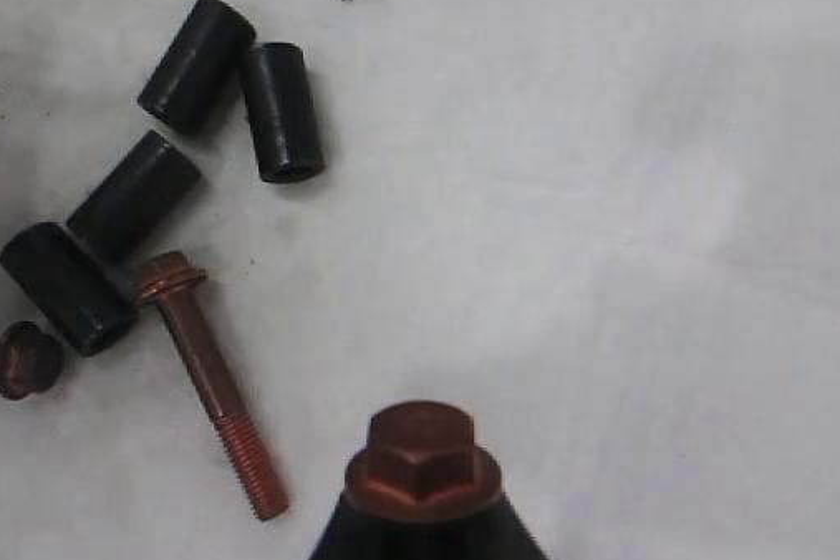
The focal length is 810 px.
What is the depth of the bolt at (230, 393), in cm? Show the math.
Actual size ≈ 7.0 cm
Endpoints: (154, 257), (284, 488)
Apparent size = sqrt((284 - 154)^2 + (488 - 257)^2) = 265 px
Depth = focal length * actual size / apparent size = 810 * 7.0 / 265 = 21.4 cm
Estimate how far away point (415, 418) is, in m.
0.103
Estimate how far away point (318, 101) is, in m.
0.226
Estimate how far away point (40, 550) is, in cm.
21.5
